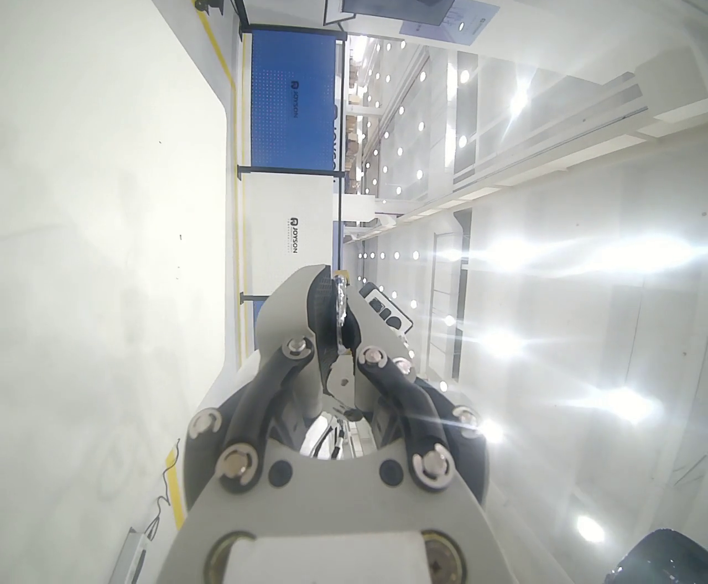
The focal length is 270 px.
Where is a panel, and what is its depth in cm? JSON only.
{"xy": [287, 100], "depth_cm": 282.3}
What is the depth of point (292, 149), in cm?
291.6
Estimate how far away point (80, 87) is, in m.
0.192
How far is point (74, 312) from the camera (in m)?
0.211
